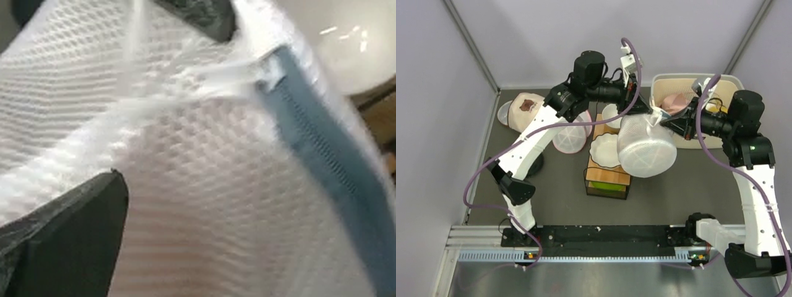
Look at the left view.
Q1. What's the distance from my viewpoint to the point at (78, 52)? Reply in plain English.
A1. It's 18.4 centimetres away.

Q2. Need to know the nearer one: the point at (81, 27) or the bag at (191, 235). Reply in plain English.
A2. The bag at (191, 235) is closer.

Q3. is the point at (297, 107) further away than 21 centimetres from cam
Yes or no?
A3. no

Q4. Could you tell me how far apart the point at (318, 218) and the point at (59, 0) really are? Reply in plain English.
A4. I get 10.8 centimetres.

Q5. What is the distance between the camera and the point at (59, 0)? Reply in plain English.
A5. Depth: 19.2 centimetres.

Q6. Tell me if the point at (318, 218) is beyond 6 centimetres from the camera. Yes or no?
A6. yes

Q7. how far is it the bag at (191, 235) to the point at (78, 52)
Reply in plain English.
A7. About 6.8 centimetres.

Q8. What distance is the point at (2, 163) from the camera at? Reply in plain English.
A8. Close to 16.7 centimetres.

